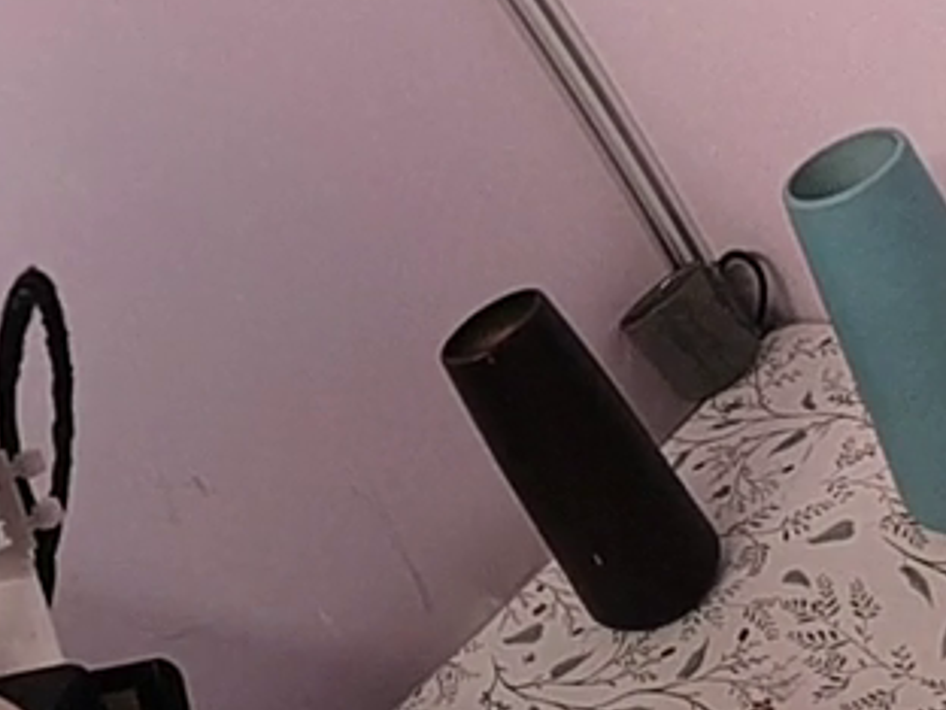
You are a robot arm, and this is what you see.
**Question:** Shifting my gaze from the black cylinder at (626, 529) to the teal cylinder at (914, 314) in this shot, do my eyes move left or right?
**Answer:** right

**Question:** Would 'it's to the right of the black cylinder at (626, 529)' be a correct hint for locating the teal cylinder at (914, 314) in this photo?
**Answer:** yes

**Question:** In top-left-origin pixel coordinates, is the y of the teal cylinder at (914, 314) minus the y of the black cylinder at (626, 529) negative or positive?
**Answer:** negative

